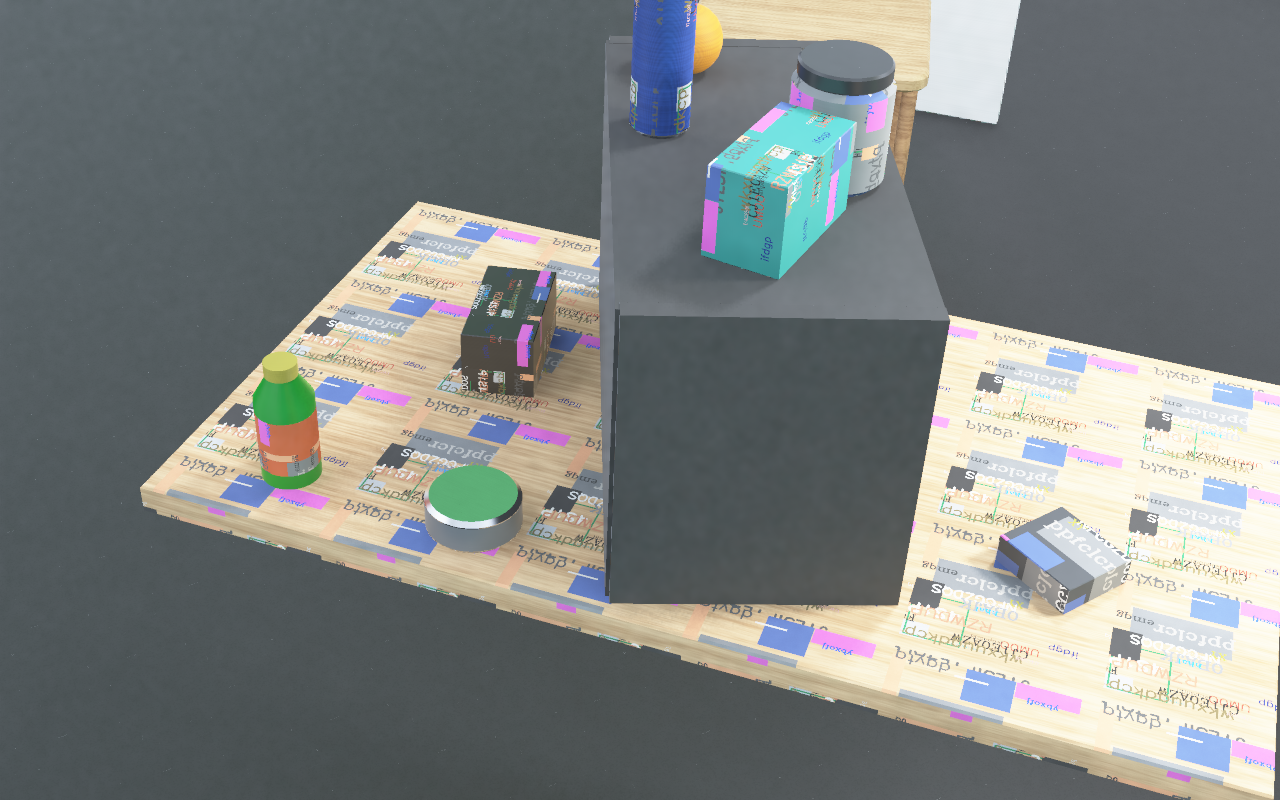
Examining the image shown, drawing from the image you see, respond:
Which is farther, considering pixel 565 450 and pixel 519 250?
pixel 519 250

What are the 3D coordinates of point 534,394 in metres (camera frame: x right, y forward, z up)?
(-0.103, 1.561, 0.005)

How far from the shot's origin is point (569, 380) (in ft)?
5.20

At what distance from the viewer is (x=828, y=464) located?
4.100ft

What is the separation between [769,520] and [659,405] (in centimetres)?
14.6

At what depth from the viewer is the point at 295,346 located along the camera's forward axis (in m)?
1.61

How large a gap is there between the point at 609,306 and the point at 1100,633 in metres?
0.49

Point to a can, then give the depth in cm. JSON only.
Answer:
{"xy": [473, 509], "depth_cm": 136.6}

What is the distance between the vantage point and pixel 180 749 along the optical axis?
2.11 meters

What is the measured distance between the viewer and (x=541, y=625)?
232.2 cm

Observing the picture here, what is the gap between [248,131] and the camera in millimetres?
3534

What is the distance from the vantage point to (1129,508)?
4.782 ft

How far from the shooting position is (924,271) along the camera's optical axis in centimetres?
122.9

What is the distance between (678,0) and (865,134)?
191mm

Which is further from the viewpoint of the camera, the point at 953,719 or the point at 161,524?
the point at 161,524

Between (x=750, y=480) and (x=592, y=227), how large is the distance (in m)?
2.05

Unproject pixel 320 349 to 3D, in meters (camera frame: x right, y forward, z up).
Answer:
(-0.321, 1.611, 0.051)

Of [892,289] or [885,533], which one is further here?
[885,533]
